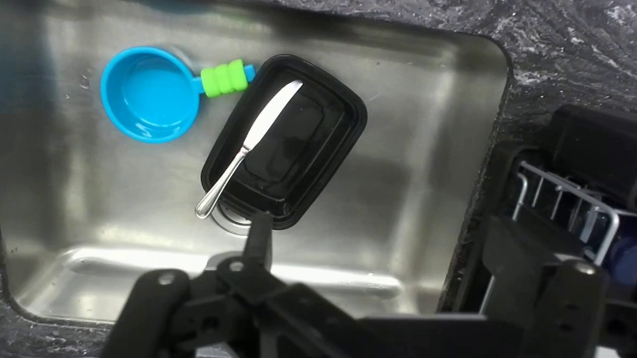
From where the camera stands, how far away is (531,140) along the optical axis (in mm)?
426

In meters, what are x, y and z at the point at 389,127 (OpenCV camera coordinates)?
(0.099, -0.073, 0.557)

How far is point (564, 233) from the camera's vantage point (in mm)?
323

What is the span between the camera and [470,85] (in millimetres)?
501

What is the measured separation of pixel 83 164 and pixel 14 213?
0.107 metres

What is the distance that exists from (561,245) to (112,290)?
1.802 feet

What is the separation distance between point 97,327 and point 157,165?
0.222 metres

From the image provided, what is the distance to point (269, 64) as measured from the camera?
0.494 m

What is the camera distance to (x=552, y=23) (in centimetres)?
39.0

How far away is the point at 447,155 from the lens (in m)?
0.542

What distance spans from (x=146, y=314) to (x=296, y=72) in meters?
0.446

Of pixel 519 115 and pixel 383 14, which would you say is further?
pixel 519 115

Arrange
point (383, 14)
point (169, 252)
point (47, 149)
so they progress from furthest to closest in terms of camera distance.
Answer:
point (169, 252) > point (47, 149) > point (383, 14)

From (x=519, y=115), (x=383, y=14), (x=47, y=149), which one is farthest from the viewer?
(x=47, y=149)

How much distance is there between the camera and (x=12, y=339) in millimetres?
484

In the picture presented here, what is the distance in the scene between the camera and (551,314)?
0.090m

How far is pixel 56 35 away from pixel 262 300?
0.527m

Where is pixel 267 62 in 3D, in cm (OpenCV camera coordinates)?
(-6.4, -14.6, 49.4)

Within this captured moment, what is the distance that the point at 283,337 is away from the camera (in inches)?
3.66

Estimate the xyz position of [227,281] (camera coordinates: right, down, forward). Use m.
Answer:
(-0.025, 0.028, 0.107)

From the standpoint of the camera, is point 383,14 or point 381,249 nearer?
point 383,14

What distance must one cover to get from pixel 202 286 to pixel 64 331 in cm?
49.9

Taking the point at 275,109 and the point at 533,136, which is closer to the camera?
the point at 533,136
